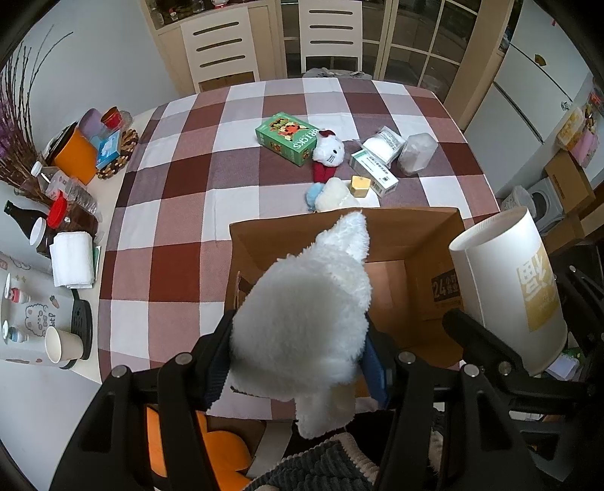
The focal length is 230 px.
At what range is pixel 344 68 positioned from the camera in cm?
119.6

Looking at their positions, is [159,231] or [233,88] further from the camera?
[233,88]

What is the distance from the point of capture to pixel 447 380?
63 millimetres

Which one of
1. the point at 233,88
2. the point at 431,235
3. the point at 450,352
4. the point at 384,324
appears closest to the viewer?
the point at 450,352

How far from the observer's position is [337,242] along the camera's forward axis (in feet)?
0.39

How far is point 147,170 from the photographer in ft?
1.46

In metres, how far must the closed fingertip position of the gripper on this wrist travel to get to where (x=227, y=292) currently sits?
0.08

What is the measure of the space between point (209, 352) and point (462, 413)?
93 millimetres

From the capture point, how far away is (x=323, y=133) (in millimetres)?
379

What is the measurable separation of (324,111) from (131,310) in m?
0.60

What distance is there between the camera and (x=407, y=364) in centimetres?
7.0

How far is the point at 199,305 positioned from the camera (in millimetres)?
342

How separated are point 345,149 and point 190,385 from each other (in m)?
0.47

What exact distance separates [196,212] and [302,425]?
0.39 meters

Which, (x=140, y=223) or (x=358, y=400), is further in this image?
(x=140, y=223)

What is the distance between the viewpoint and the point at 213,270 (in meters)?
0.36

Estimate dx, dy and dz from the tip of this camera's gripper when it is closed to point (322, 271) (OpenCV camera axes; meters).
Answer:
(0.011, -0.027, -0.031)

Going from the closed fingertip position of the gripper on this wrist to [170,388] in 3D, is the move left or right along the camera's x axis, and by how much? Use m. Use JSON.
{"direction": "left", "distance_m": 0.040}

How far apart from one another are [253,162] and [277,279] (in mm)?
388

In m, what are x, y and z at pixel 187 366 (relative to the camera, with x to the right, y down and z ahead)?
(-0.039, 0.041, 0.069)

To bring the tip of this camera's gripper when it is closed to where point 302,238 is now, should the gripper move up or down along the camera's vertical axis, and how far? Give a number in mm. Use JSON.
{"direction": "up", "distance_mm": 48}

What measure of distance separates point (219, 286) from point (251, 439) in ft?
1.71

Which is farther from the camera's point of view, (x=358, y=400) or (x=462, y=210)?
(x=462, y=210)

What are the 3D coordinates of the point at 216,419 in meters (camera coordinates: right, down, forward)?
(-0.240, 0.495, 0.528)

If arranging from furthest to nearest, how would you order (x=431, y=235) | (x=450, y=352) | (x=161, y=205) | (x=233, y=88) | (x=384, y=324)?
(x=233, y=88)
(x=161, y=205)
(x=384, y=324)
(x=431, y=235)
(x=450, y=352)

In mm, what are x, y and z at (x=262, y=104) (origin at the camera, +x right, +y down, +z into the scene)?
(-88, -375, 496)

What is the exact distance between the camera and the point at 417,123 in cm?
46.6
